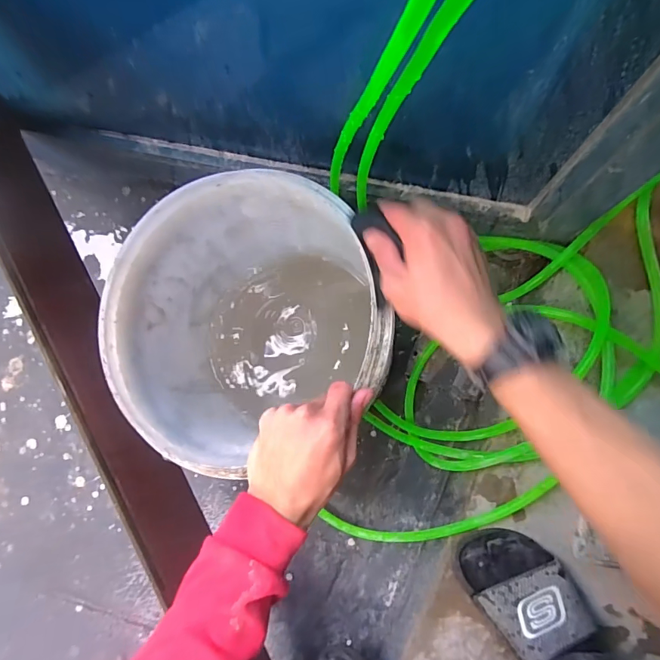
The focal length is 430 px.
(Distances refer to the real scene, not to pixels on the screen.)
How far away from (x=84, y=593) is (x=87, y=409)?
0.442m

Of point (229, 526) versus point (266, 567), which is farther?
point (229, 526)

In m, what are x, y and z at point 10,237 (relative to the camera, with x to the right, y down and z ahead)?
(-0.343, -0.098, 0.450)

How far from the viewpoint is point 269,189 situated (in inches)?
16.72

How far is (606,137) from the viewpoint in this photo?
1.291ft

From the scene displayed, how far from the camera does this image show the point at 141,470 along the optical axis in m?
0.489

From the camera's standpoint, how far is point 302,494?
0.314 m

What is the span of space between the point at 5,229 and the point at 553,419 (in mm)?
545

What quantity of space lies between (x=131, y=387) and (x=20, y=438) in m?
0.448

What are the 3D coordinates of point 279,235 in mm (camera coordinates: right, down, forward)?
(-66, -118, 552)

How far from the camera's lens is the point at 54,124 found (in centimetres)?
61.1

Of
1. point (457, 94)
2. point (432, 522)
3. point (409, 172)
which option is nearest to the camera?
point (457, 94)

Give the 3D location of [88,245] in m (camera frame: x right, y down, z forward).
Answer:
(-0.432, -0.148, 0.755)

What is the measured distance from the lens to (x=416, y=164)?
0.528m

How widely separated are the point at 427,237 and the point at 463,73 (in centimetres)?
16.7

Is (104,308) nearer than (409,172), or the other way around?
(104,308)

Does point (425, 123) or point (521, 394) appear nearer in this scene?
point (521, 394)

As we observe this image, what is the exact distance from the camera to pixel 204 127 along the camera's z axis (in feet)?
1.773

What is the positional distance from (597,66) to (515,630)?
0.529 m

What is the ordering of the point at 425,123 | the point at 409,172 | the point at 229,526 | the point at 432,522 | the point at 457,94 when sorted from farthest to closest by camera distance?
the point at 432,522 → the point at 409,172 → the point at 425,123 → the point at 457,94 → the point at 229,526

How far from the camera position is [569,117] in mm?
399

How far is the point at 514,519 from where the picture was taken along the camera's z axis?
20.24 inches

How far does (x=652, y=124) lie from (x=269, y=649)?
764mm
